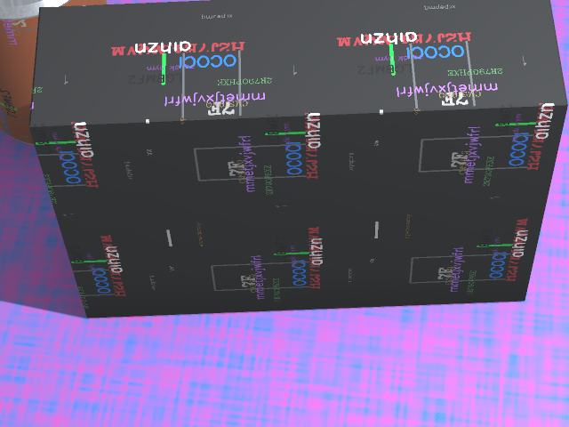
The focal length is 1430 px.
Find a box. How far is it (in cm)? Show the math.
Position in the image: (297, 150)
Edge pixels: (40, 163), (559, 143)
Span in pixels = √((559 - 40)² + (163 - 143)²) = 519 px
Actual span ≈ 21.4 cm
Depth = focal length × actual span / span in pixels = 1430 × 21.4 / 519 = 59.0 cm
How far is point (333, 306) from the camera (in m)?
0.70
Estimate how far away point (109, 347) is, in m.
0.69
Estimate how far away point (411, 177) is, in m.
0.61
